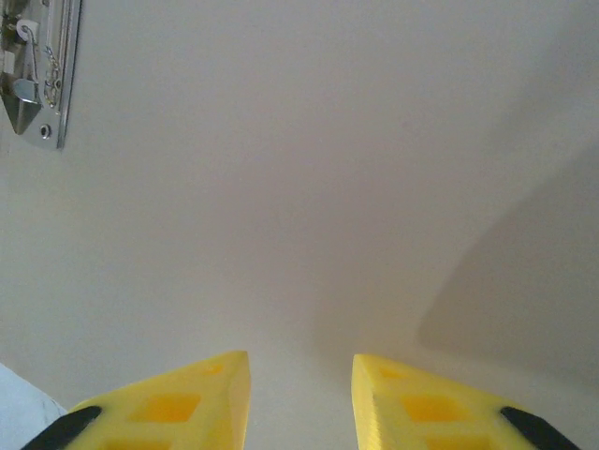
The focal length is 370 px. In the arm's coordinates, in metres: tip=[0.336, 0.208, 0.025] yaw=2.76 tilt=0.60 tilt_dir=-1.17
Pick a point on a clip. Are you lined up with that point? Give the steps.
Clip: at (33, 75)
Where the gripper would land if lowered straight down: (321, 354)
Error right in the image ≈ -0.125 m
Error up in the image ≈ 0.097 m
Image right, in the arm's axes = (cos(yaw), sin(yaw)) = (cos(2.76), sin(2.76)) = (-0.928, 0.372)
Image up, in the arm's axes = (-sin(yaw), cos(yaw)) = (-0.372, -0.928)
Move = error right · image right + error up · image up = -0.125 · (-0.928, 0.372) + 0.097 · (-0.372, -0.928) = (0.080, -0.137) m
Target = tip + move = (0.336, 0.208) + (0.080, -0.137) = (0.416, 0.071) m
Length of the move = √(0.080² + (-0.137)²) = 0.159 m
Lined up (within 0.02 m)? 0.159 ≥ 0.02, so no
